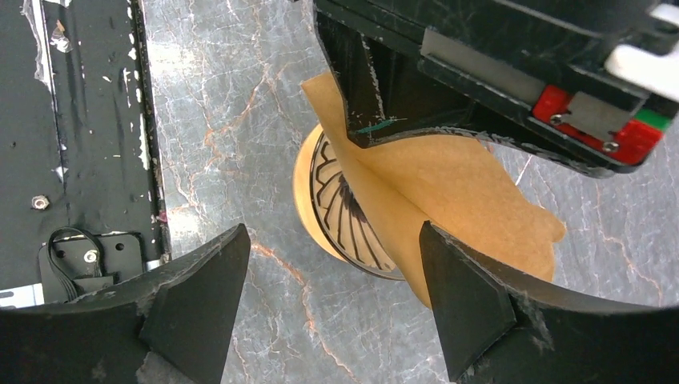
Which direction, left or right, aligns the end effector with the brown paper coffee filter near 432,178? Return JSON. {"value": "right"}
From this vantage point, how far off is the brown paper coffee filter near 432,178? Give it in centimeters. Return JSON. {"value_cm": 16.2}
